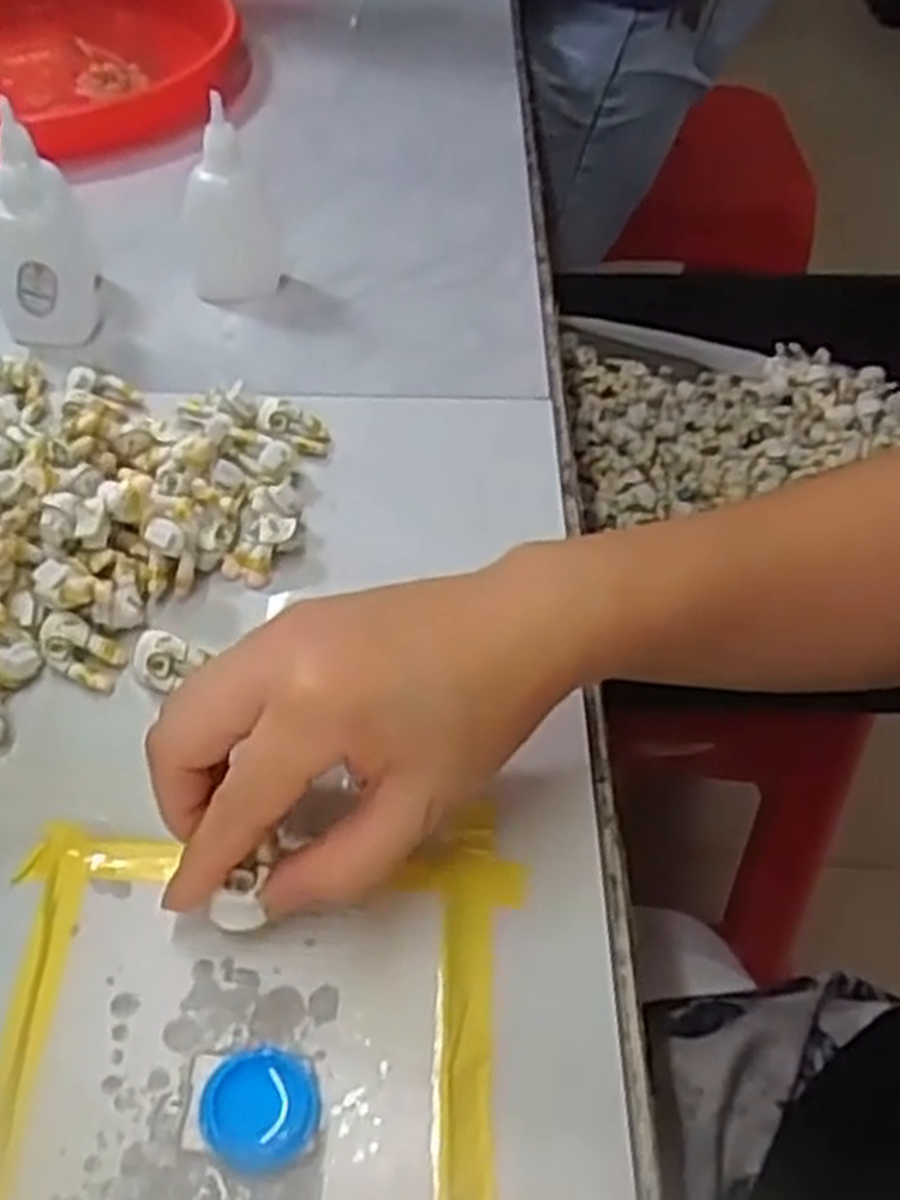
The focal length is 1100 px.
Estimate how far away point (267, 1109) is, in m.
0.282
